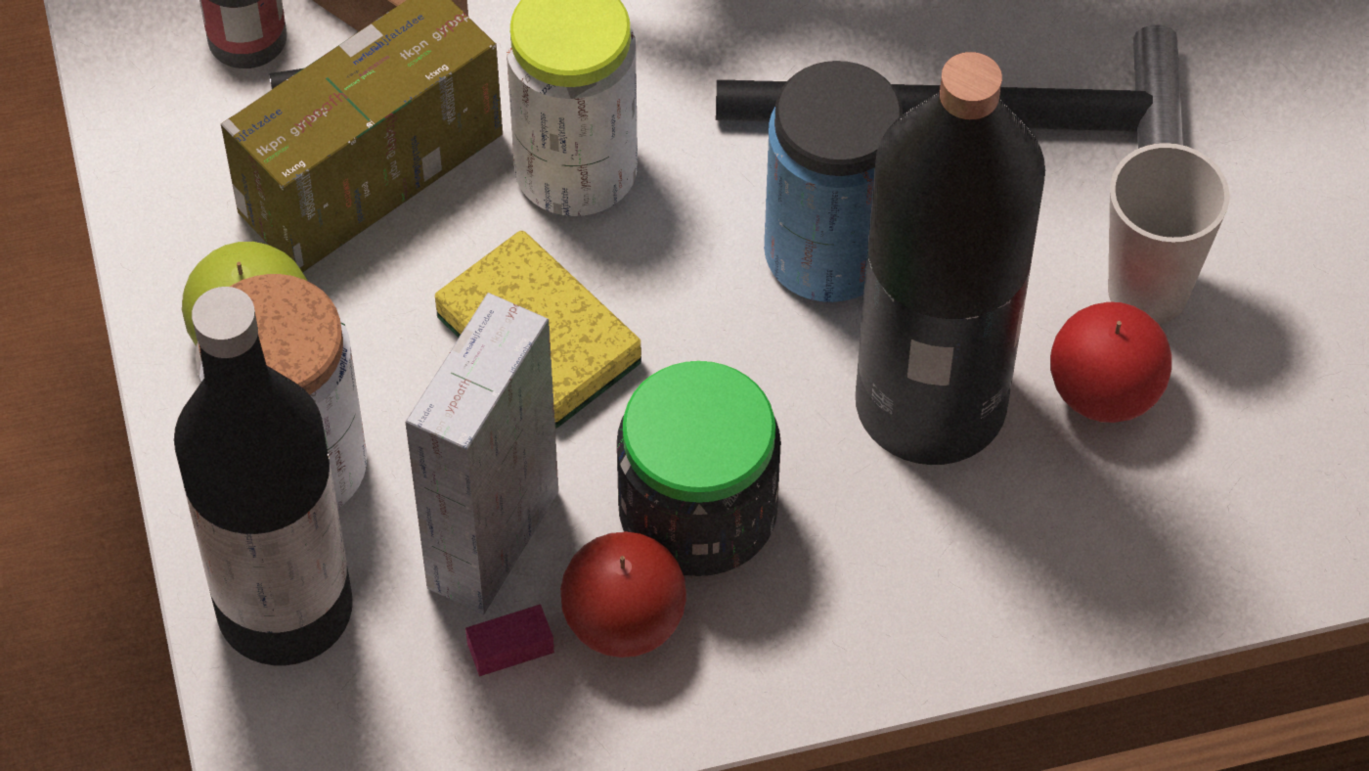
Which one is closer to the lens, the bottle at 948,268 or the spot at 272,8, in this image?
the bottle at 948,268

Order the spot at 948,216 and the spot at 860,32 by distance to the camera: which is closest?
the spot at 948,216

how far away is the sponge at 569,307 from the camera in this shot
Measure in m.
approx. 1.97 metres

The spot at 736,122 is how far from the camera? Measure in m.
approx. 2.07 metres

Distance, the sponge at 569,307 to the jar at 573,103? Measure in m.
approx. 0.12 metres

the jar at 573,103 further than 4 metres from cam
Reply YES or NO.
NO

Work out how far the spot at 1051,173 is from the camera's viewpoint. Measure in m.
approx. 2.05 metres

